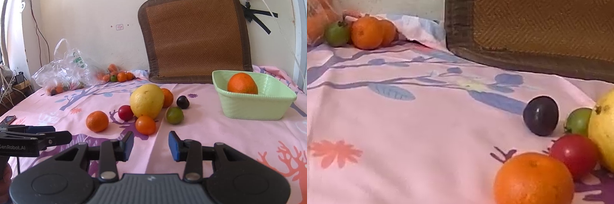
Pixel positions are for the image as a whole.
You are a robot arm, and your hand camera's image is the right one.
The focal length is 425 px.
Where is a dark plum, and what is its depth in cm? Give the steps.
Pixel: (541, 114)
Edges: (541, 96), (541, 136)
Apparent span = 136 - 96 = 40 px
True span ≈ 3.0 cm
Distance from the camera = focal length * true span / apparent span = 425 * 3.0 / 40 = 31.9 cm
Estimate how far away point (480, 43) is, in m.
0.527
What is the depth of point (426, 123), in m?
0.296
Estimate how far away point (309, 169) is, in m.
0.217
